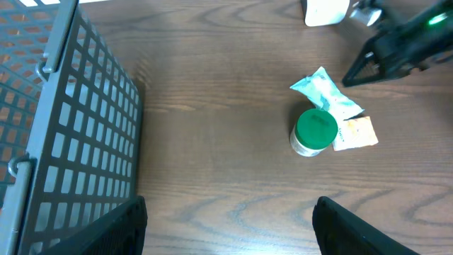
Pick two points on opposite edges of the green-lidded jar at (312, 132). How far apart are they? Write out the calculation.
Actual span ≈ 6.3 cm
Edge pixels: (298, 118), (327, 146)
Span in pixels = √((327 - 298)² + (146 - 118)²) = 40 px
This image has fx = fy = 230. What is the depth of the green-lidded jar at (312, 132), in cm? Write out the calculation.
Distance from the camera = focal length × actual span / span in pixels = 230 × 6.3 / 40 = 36.2 cm
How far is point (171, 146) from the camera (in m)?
0.47
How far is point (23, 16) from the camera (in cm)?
34.0
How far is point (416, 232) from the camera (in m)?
0.39
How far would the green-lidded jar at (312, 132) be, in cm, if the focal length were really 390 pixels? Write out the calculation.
Distance from the camera = focal length × actual span / span in pixels = 390 × 6.3 / 40 = 61.4 cm
